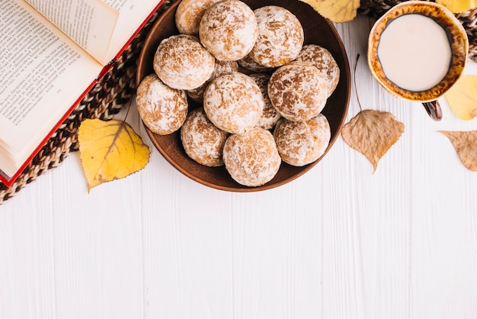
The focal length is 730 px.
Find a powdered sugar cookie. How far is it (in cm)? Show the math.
Location: (276, 37)
Endpoints: (274, 66), (279, 7)
Size in pixels = √((279 − 274)² + (66 − 7)²) = 59 px
True size ≈ 5.2 cm
Depth = focal length × true size ÷ size in pixels = 730 × 5.2 ÷ 59 = 64.3 cm
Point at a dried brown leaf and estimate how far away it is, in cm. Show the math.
Location: (372, 133)
Endpoints: (343, 138), (403, 129)
Size in pixels = √((403 − 343)² + (138 − 129)²) = 61 px
True size ≈ 6.0 cm
Depth = focal length × true size ÷ size in pixels = 730 × 6.0 ÷ 61 = 71.8 cm
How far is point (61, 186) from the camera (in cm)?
70.8
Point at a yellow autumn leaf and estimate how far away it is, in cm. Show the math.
Location: (110, 150)
Endpoints: (78, 143), (148, 160)
Size in pixels = √((148 − 78)² + (160 − 143)²) = 72 px
True size ≈ 6.8 cm
Depth = focal length × true size ÷ size in pixels = 730 × 6.8 ÷ 72 = 68.9 cm
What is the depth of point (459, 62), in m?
0.66
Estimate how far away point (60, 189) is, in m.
0.71
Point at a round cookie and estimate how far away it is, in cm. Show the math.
Location: (298, 91)
Endpoints: (277, 69), (318, 114)
Size in pixels = √((318 − 277)² + (114 − 69)²) = 61 px
True size ≈ 5.2 cm
Depth = focal length × true size ÷ size in pixels = 730 × 5.2 ÷ 61 = 62.2 cm
